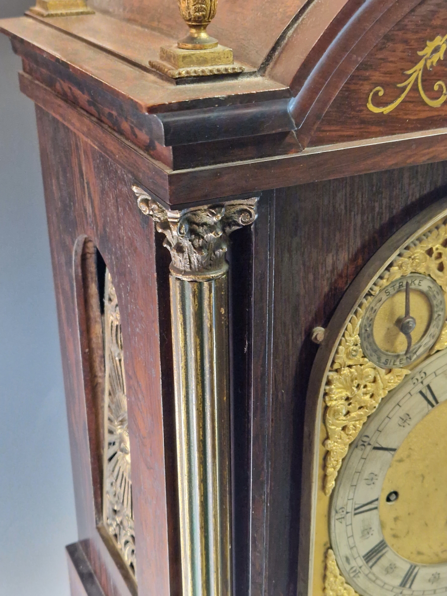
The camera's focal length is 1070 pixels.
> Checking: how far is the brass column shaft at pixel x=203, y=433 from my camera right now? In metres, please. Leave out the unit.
0.601
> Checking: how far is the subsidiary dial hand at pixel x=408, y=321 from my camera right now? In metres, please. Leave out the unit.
0.643
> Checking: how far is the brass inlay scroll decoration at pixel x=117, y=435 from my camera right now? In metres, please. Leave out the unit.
0.782
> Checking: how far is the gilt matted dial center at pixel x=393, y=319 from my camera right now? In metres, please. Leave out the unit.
0.647
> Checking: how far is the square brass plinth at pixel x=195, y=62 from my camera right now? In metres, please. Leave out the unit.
0.533
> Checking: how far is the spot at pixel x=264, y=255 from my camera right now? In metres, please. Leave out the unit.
0.586
